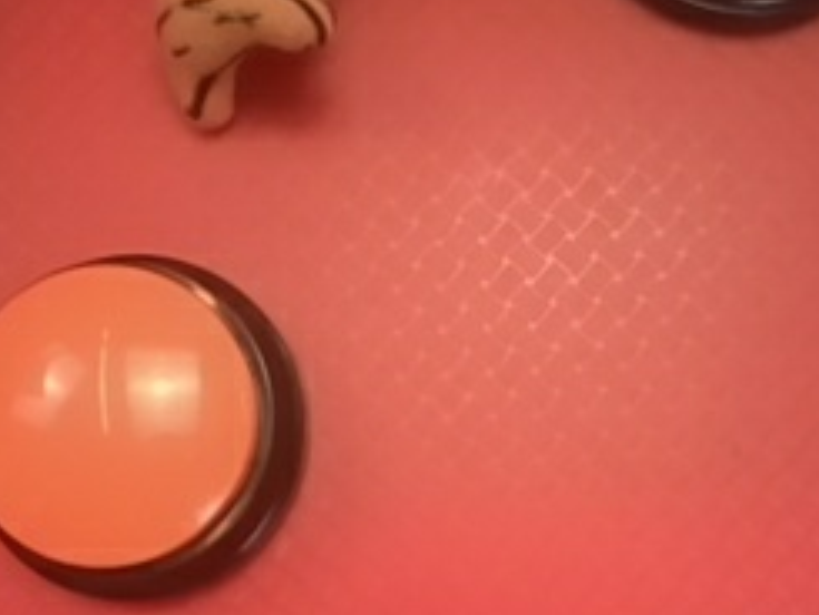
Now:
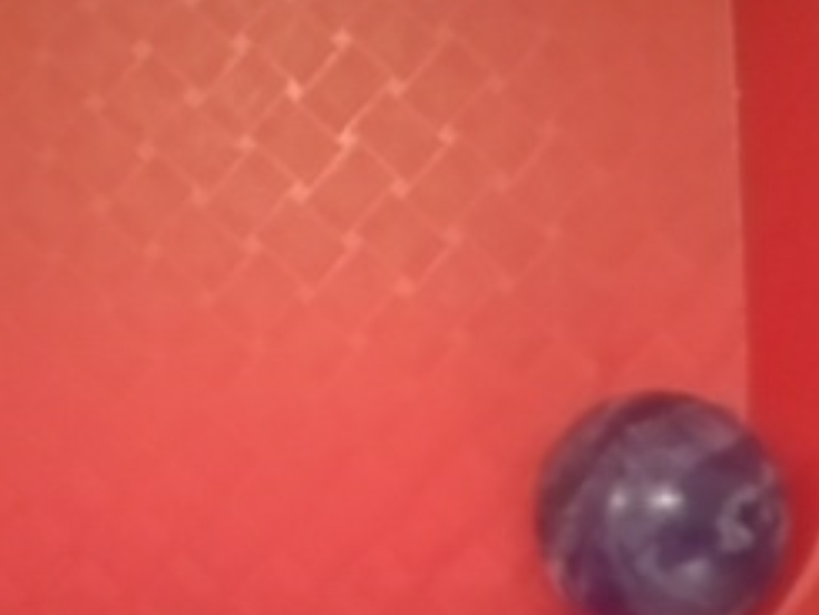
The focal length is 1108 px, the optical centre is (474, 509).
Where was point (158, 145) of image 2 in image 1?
out of view
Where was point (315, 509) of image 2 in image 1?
out of view
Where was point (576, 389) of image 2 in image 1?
out of view
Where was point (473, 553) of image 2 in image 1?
out of view
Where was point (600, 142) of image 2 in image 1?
out of view
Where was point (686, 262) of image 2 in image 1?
out of view
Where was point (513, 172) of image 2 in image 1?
out of view
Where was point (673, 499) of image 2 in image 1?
out of view
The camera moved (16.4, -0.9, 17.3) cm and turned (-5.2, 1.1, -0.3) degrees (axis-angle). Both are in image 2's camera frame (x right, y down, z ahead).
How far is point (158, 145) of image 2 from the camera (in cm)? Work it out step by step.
In image 1: out of view, so can't triangulate
Depth by eye ≈ 12.8 cm
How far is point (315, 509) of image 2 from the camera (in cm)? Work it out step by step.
In image 1: out of view, so can't triangulate
Depth by eye ≈ 13.1 cm
